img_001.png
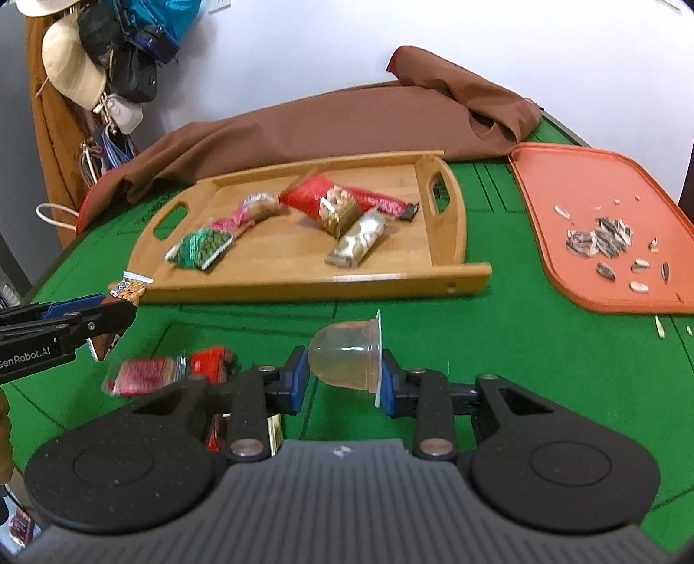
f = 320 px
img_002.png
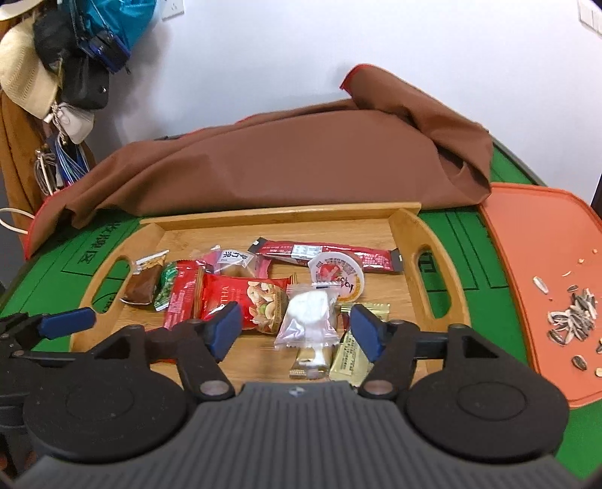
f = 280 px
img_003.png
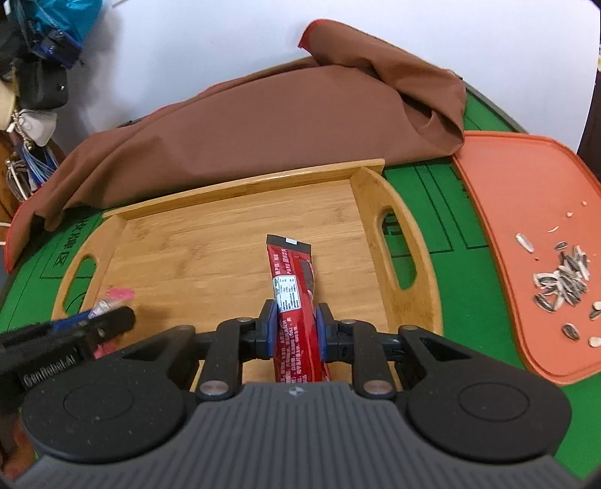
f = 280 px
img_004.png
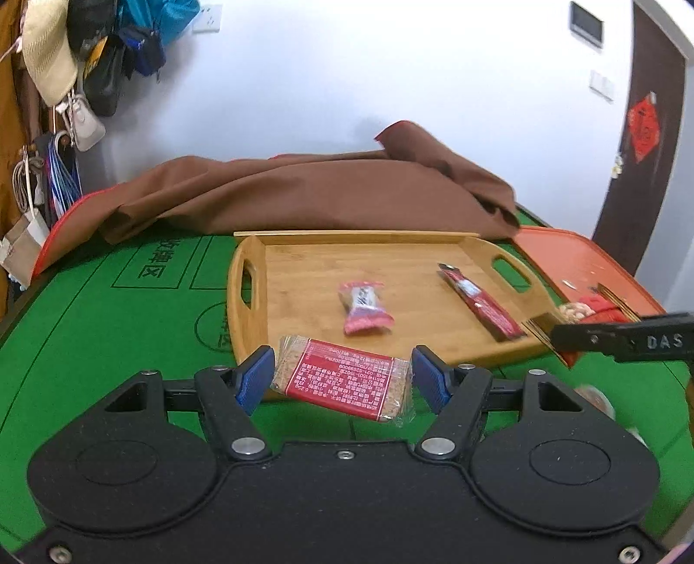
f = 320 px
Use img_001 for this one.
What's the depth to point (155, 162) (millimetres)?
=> 489
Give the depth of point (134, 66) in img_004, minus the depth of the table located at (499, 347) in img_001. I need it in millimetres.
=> 317
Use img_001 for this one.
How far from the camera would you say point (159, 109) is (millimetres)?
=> 983
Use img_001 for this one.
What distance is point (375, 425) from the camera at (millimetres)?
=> 180
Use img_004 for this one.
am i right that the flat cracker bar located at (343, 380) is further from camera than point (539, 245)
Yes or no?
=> no
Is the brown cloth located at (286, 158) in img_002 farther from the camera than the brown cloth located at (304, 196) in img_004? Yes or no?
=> no
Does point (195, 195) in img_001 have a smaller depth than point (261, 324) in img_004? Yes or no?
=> no
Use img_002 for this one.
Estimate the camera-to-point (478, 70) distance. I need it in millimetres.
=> 602
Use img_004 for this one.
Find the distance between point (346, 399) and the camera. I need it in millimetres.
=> 136
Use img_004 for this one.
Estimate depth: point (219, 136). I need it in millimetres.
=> 866
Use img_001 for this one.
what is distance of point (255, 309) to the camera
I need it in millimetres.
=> 271
